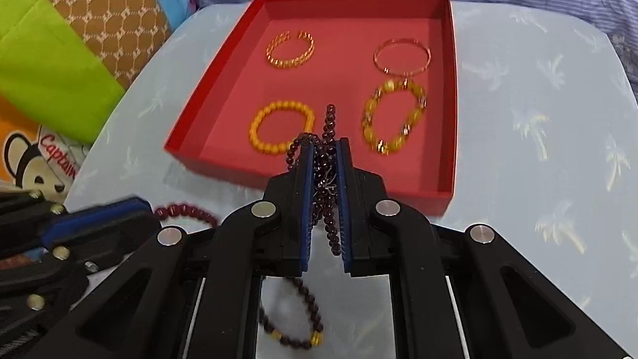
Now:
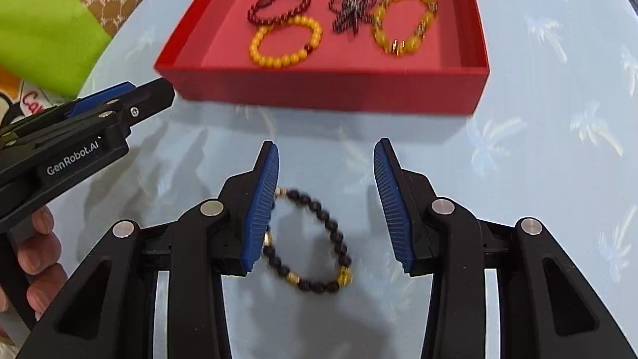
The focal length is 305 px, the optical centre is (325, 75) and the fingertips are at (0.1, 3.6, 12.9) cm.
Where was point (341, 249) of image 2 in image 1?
[315, 318]
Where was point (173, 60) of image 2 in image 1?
[181, 142]
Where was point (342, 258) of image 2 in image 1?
[315, 325]
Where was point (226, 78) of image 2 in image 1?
[228, 162]
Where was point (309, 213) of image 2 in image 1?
[291, 289]
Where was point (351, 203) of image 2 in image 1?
[328, 283]
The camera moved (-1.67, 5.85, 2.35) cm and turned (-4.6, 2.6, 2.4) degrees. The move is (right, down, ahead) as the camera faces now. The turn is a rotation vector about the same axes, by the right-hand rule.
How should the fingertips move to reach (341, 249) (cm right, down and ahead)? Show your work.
Same point in image 1: (315, 318)
Lens distortion: too large to triangulate
Depth by eye ≈ 15.5 cm
Right of the camera ≈ 0.9 cm
Down from the camera ≈ 10.0 cm
Offset = (right, down, depth) - fingertips = (0.9, 10.0, 15.5) - (0.1, 3.6, 12.9) = (0.8, 6.4, 2.6) cm
Between the fingers? no
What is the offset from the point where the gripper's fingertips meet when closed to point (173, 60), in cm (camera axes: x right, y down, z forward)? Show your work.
Same point in image 1: (181, 142)
Lens distortion: too large to triangulate
Depth by eye ≈ 23.6 cm
Right of the camera ≈ -12.9 cm
Down from the camera ≈ -1.2 cm
Offset = (right, down, depth) - fingertips = (-12.9, -1.2, 23.6) - (0.1, 3.6, 12.9) = (-13.0, -4.8, 10.7) cm
Between the fingers? no
